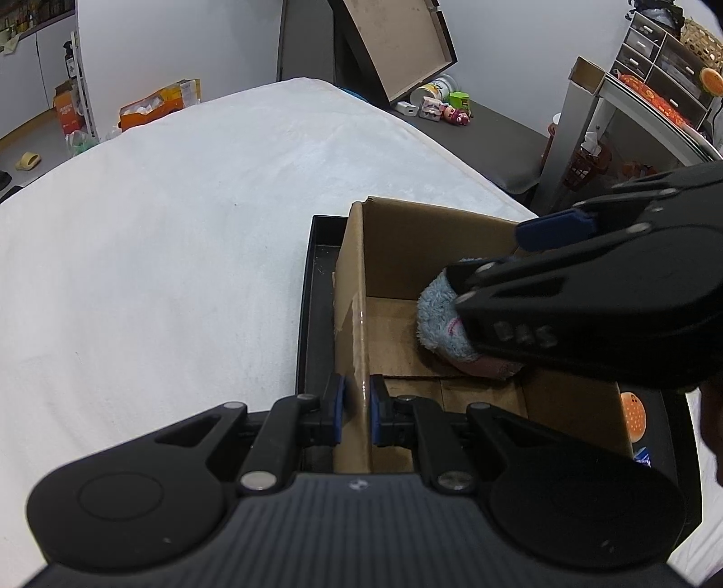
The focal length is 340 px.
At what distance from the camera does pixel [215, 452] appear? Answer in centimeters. 6.9 centimeters
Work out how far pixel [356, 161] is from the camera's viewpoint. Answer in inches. 16.0 inches
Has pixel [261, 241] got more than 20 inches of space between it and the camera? no
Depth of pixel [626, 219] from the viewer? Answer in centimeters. 10.9 centimeters
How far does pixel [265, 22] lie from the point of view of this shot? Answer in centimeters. 109.3 centimeters
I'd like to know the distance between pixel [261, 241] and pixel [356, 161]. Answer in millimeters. 185 millimeters
